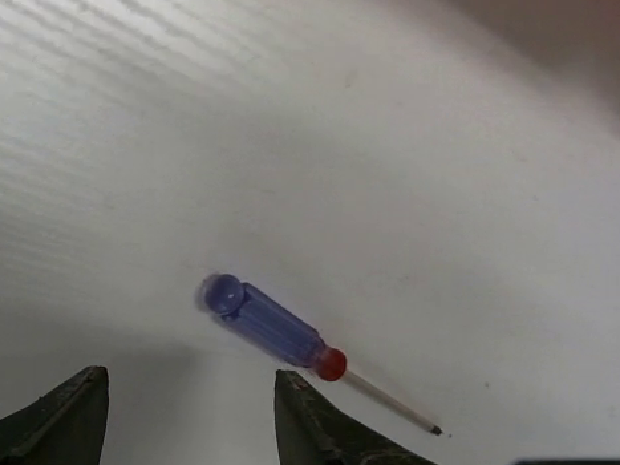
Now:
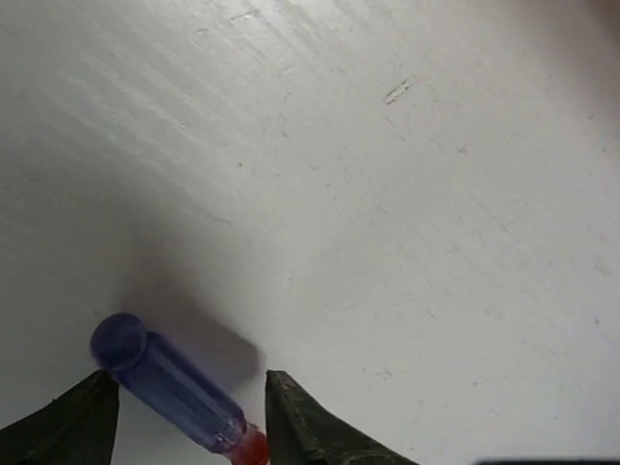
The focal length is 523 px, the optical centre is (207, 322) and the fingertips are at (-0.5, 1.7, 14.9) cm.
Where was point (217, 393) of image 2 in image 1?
[300, 321]
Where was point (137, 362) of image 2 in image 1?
[244, 300]
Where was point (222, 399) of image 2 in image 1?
[305, 325]
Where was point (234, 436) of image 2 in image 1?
[318, 351]
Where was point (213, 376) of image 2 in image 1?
[291, 309]
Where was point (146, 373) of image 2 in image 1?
[245, 311]
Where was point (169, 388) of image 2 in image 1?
[263, 319]
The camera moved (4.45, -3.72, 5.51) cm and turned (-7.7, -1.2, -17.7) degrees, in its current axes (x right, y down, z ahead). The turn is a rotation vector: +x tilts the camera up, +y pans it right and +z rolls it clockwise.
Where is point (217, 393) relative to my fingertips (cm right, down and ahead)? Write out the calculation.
In image 1: (300, 321)
Lens distortion: small
Corrected for the turn = (300, 321) rotated by (7.7, 1.2, 17.7) degrees = (318, 282)
Shift in y = 282 - 393 = -111 px
Pixels from centre = 282 - 322 = -40 px
Depth = (focal length · move down - pixels from centre · move ahead) / shift = (523 · (-3.72) - (-40) · 5.51) / (-111) = (-1945.56 - (-220.4)) / (-111) = -1725.16 / (-111) = 15.5 cm
Right of the camera = (x - centre x) · depth / focal length = (217 - 207) · 15.5 / 523 = 0.3 cm
Down from the camera = (y - centre y) · depth / focal length = (393 - 322) · 15.5 / 523 = 2.1 cm
From the fingertips = (right, down, depth) - fingertips = (0.3, 2.1, 15.5) - (-0.5, 1.7, 14.9) = (0.8, 0.4, 0.6) cm
If I closed now, would that point be between the fingertips? yes
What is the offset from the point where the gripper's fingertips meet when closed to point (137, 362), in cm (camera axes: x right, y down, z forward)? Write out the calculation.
In image 1: (244, 300)
Lens distortion: small
Corrected for the turn = (244, 300) rotated by (7.7, 1.2, 17.7) degrees = (271, 244)
Shift in x = 271 - 137 = 134 px
Pixels from centre = 271 - 207 = 64 px
Depth = (focal length · move right - pixels from centre · move ahead) / shift = (523 · 4.45 - 64 · 5.51) / 134 = (2327.35 - 352.64) / 134 = 1974.71 / 134 = 14.7 cm
Right of the camera = (x - centre x) · depth / focal length = (137 - 207) · 14.7 / 523 = -2.0 cm
Down from the camera = (y - centre y) · depth / focal length = (362 - 322) · 14.7 / 523 = 1.1 cm
From the fingertips = (right, down, depth) - fingertips = (-2.0, 1.1, 14.7) - (-0.5, 1.7, 14.9) = (-1.5, -0.6, -0.2) cm
If I closed now, would that point be between the fingertips? yes
